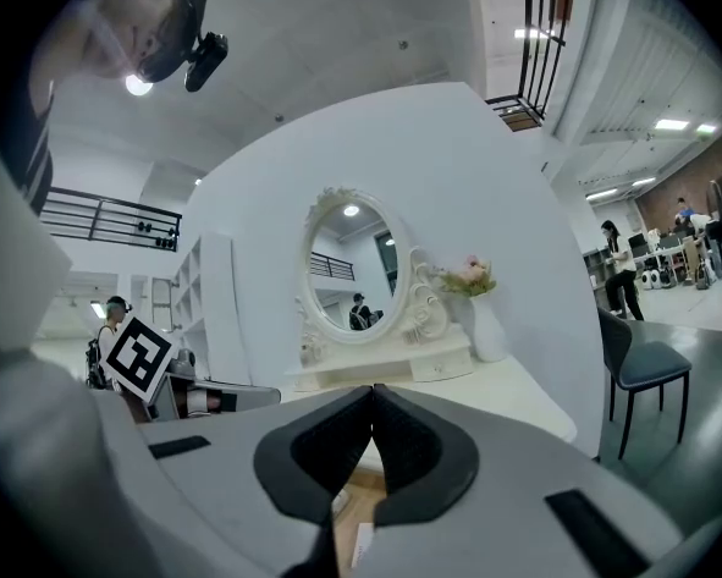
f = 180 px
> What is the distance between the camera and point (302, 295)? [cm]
Roughly 85.2 centimetres
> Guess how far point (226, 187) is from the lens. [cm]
Roughly 152.1 centimetres
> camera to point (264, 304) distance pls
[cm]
Roughly 105.1 centimetres
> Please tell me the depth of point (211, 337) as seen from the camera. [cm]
Roughly 101.2 centimetres
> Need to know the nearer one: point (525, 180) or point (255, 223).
Point (525, 180)
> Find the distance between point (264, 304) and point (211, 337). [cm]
Roughly 45.0 centimetres
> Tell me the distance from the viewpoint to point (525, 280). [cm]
Roughly 47.7 centimetres
